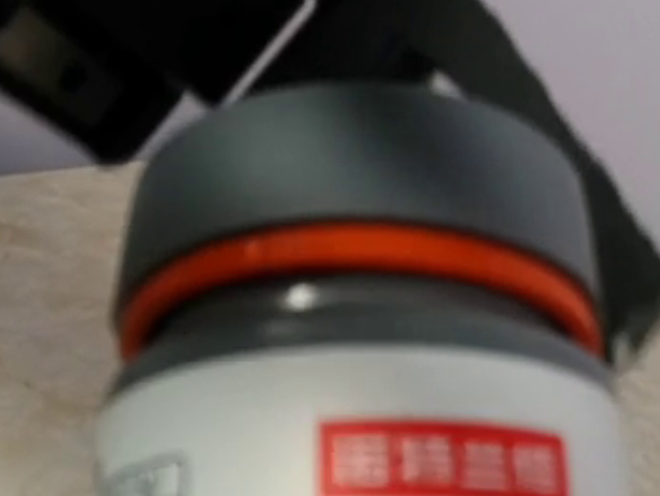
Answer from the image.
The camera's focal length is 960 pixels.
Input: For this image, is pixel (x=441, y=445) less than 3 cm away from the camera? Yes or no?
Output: No.
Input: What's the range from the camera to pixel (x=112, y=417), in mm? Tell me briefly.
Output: Seen from the camera, pixel (x=112, y=417) lies at a depth of 82 mm.
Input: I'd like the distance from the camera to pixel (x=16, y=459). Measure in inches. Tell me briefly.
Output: Pixel (x=16, y=459) lies at roughly 17.4 in from the camera.
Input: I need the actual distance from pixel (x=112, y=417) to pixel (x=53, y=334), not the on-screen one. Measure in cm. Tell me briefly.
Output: Measured point to point, pixel (x=112, y=417) and pixel (x=53, y=334) are 48.0 cm apart.
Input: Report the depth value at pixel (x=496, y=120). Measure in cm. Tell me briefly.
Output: From where the picture was taken, pixel (x=496, y=120) is about 8.9 cm away.
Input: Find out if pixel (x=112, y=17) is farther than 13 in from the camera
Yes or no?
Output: No.
